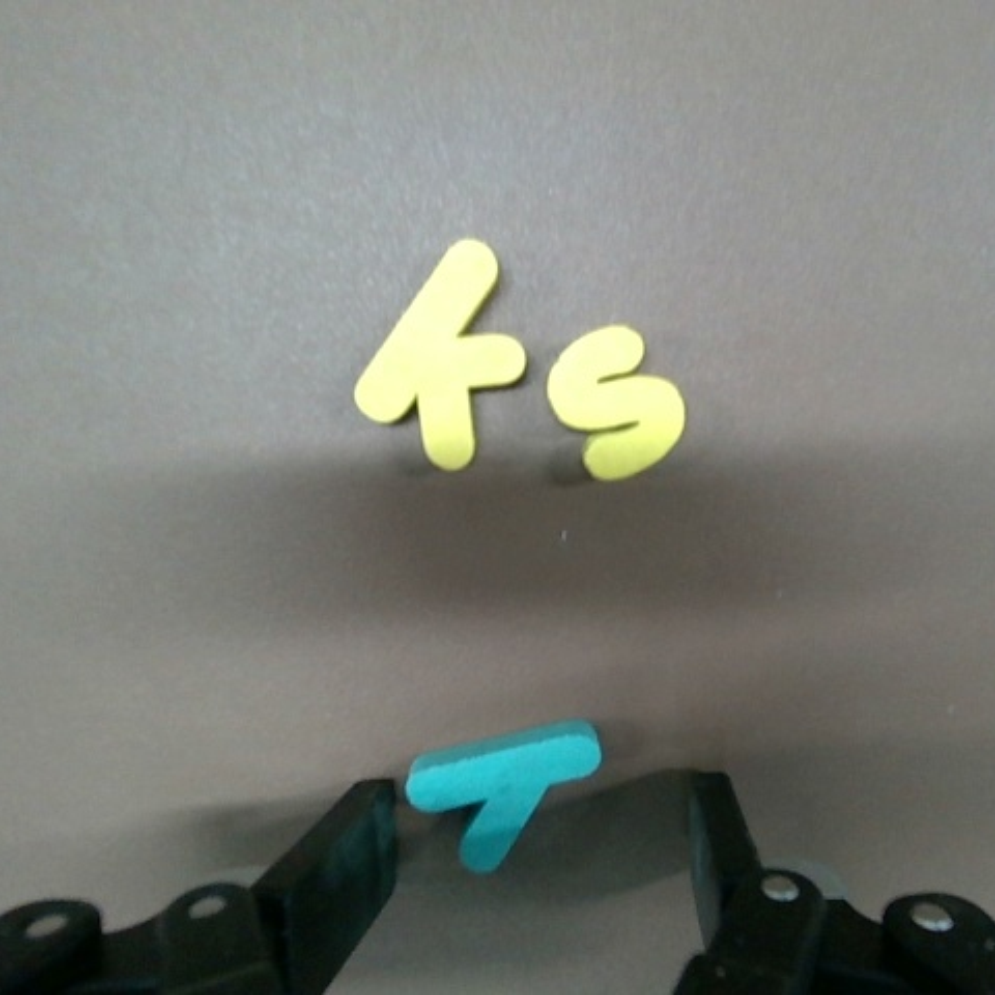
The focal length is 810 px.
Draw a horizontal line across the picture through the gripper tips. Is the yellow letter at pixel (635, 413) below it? No.
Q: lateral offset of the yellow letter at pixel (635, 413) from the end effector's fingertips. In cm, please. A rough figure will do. 2cm right.
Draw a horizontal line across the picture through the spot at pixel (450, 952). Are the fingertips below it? No.
